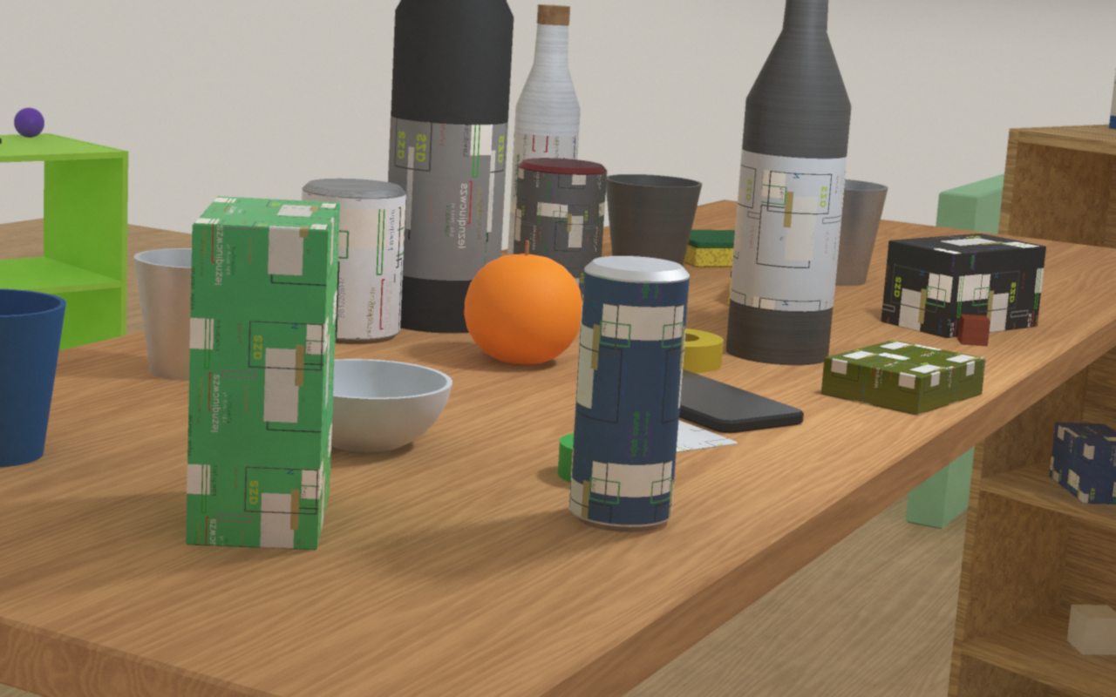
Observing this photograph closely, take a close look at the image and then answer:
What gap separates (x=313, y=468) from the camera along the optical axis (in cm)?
90.4

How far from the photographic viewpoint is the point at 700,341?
1356 mm

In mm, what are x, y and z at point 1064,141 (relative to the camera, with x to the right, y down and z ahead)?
(653, -267, 2469)

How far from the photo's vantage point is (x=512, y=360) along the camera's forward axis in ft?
4.316

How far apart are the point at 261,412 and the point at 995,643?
1964 millimetres

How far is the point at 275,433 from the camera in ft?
2.950

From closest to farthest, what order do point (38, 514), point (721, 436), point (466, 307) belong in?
1. point (38, 514)
2. point (721, 436)
3. point (466, 307)

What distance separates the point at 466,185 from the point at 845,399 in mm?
322

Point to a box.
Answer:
(261,372)

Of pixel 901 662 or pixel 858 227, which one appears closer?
pixel 858 227

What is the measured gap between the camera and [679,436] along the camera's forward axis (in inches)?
45.71

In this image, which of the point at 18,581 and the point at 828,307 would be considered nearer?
the point at 18,581

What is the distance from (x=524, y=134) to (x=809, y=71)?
451mm

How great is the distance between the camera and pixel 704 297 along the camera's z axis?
1.631 metres

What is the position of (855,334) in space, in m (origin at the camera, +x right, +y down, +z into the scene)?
(0.235, -0.011, 1.510)

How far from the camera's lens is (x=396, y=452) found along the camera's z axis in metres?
1.091

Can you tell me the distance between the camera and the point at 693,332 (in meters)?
1.385

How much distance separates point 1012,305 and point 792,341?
273 mm
